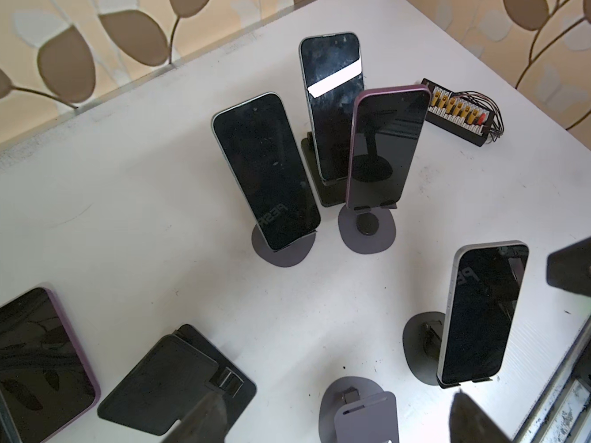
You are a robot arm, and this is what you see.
Determine the displacement, expressed in the gripper frame, that brings the fingertips to the reflective phone @ (331, 102). Roughly is fine. Use a full sentence.
=> The fingertips will meet the reflective phone @ (331, 102) after a gripper-frame move of 1 centimetre left, 7 centimetres up and 32 centimetres forward.
Tell me how far the end effector's fingertips are from the purple-cased phone @ (384, 147). Roughly is fine. Use a full sentence.
=> Distance from the claw tips to the purple-cased phone @ (384, 147) is estimated at 25 centimetres.
Does the TCP fall short of the dark phone @ (267, 169) after 10 centimetres along its heading?
=> Yes.
How far across, left or right, is the silver-edged phone @ (483, 312) from the jaws? Roughly is fine. Use a full sentence.
=> The horizontal offset in the image from the tool tip to the silver-edged phone @ (483, 312) is 14 centimetres right.
How far should I advance the hand so its fingertips are level with the silver-edged phone @ (483, 312)? Roughly is fine. Use a full sentence.
=> In the pointing direction, the distance still to close between the jaws and the silver-edged phone @ (483, 312) is 16 centimetres.
How far ahead, along the approach direction, is the dark-based stand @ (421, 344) from the gripper fingers? Roughly is fine. Use a full sentence.
=> In the gripper's forward direction, the gap from the tips to the dark-based stand measures 22 centimetres.
